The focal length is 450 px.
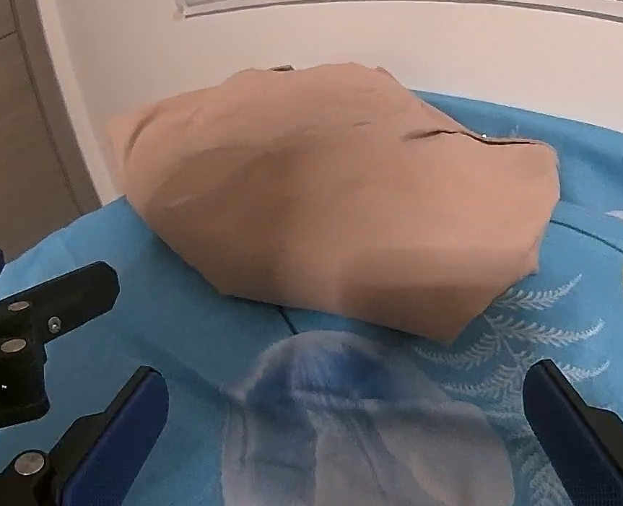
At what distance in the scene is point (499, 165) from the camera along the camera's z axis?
0.823 feet

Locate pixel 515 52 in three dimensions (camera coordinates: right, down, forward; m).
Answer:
(0.161, -0.161, 0.303)

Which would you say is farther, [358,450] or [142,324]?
[142,324]

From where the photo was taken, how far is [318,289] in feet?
0.775

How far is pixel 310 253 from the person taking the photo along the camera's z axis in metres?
0.237

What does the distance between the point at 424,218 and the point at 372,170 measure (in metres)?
0.043

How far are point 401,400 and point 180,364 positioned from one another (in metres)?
0.122

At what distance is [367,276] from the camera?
22.3 centimetres

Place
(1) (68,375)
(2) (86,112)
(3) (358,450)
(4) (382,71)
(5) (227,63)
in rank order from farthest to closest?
(2) (86,112) → (5) (227,63) → (4) (382,71) → (1) (68,375) → (3) (358,450)

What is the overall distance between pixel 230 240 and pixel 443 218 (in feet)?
0.405

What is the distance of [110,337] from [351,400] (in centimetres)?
16.1

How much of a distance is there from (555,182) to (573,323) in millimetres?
85

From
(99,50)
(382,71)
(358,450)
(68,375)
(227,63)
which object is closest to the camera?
(358,450)

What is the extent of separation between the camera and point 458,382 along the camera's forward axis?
0.652 feet

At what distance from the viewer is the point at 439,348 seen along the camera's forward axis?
0.218 m

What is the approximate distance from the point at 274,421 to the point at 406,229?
0.382 ft

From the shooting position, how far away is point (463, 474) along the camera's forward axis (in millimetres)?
161

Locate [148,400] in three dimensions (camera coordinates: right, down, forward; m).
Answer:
(-0.039, 0.035, 0.098)

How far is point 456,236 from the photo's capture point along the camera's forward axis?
221 millimetres

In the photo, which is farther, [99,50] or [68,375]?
[99,50]

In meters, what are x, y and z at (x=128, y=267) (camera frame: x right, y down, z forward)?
(-0.140, 0.011, 0.321)

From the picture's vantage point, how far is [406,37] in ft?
1.192
